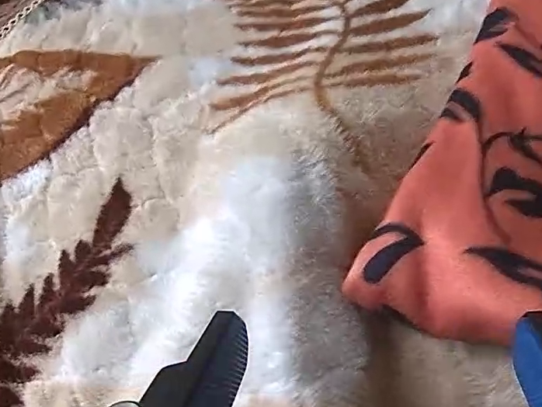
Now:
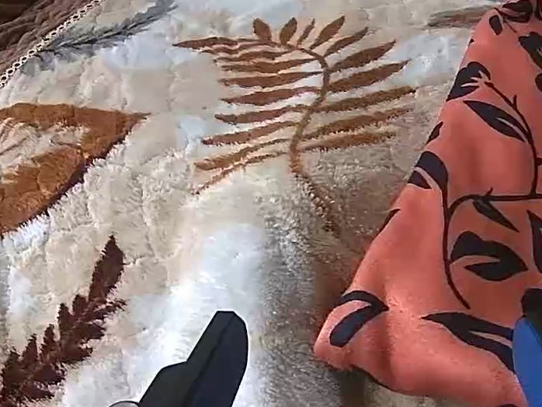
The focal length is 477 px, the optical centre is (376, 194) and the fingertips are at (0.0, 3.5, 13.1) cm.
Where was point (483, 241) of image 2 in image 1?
[520, 178]
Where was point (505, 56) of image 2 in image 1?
[532, 5]
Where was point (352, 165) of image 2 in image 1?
[380, 103]
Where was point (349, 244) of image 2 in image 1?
[379, 181]
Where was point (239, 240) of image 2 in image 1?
[262, 172]
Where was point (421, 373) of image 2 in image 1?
[461, 313]
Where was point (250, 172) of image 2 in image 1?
[273, 106]
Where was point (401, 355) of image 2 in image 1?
[439, 293]
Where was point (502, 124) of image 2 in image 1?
[532, 67]
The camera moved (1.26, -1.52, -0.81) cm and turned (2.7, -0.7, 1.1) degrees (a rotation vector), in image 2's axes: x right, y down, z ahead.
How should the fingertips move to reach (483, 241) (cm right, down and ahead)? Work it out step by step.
Match in image 1: (520, 178)
Lens distortion: small
With the camera's turn undone = (520, 178) rotated by (-2.7, 0.7, -1.1) degrees = (526, 198)
Shift in x = 526 − 483 = 43 px
Pixels from centre = 526 − 376 = 150 px
Depth = (focal length × move right − pixels from centre × move ahead) / shift = (477 × 1.26 − 150 × (-0.81)) / 43 = (601.02 − (-121.5)) / 43 = 722.52 / 43 = 16.8 cm
Right of the camera = (x − centre x) × depth / focal length = (483 − 376) × 16.8 / 477 = 3.8 cm
Down from the camera = (y − centre y) × depth / focal length = (241 − 194) × 16.8 / 477 = 1.7 cm
Offset = (right, down, depth) − fingertips = (3.8, 1.7, 16.8) − (0.0, 3.5, 13.1) = (3.8, -1.8, 3.7) cm
Between the fingers? no
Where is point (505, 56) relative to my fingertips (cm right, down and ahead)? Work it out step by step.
Match in image 1: (532, 5)
Lens distortion: too large to triangulate
Depth by eye ≈ 21.3 cm
Right of the camera ≈ 6.1 cm
Down from the camera ≈ -6.5 cm
Offset = (right, down, depth) − fingertips = (6.1, -6.5, 21.3) − (0.0, 3.5, 13.1) = (6.1, -10.0, 8.2) cm
Between the fingers? no
